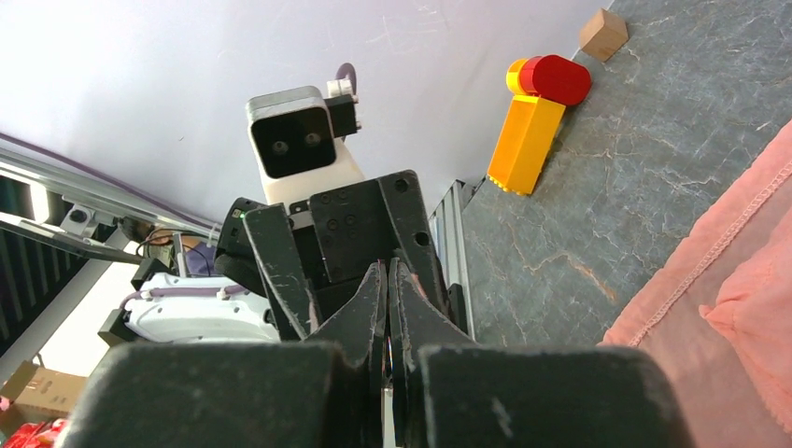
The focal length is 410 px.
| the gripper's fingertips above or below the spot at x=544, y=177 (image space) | below |
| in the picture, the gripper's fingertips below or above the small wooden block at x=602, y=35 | below |
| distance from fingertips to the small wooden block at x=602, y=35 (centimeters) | 35.3 |
